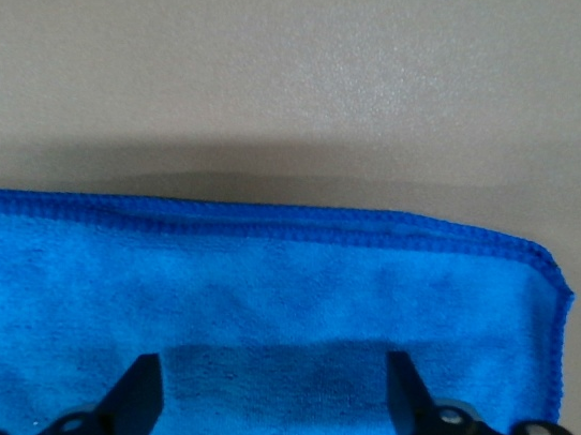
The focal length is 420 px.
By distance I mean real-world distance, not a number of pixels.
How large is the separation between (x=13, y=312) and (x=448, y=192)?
0.161 metres

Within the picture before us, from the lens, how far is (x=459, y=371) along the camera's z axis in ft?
0.496

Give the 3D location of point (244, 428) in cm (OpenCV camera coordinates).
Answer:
(-1.7, 8.0, 15.8)

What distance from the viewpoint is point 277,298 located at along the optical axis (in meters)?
0.148

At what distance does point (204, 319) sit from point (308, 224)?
0.167ft

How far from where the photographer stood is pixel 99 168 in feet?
0.464

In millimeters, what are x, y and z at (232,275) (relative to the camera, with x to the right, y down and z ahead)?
(-20, 21, 147)

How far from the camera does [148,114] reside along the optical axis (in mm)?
137

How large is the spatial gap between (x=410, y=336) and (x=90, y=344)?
117 mm

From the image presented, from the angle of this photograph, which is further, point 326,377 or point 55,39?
point 326,377

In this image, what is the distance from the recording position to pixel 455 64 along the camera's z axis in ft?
0.439

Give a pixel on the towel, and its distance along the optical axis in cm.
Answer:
(257,297), 14.8 cm

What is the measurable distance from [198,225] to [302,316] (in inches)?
1.93

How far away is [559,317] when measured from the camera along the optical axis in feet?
0.472

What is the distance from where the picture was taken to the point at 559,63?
133 millimetres

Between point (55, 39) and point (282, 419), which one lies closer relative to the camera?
point (55, 39)

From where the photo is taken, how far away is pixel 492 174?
14.1cm
